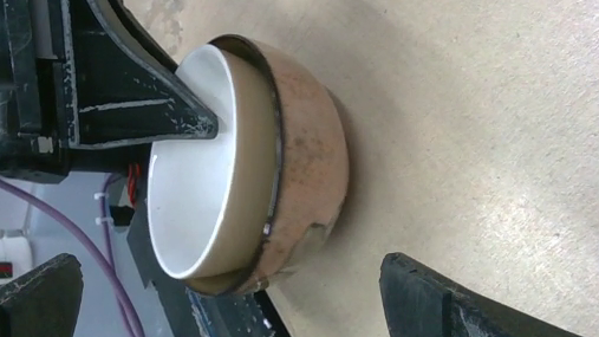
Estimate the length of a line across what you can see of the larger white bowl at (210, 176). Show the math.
Real size ≈ 10.2 cm
Edges: (197, 277), (227, 52)
Size in pixels = √((227 - 197)² + (277 - 52)²) = 227 px
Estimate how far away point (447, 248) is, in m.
0.220
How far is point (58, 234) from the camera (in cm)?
76.1
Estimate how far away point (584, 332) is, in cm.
17.5
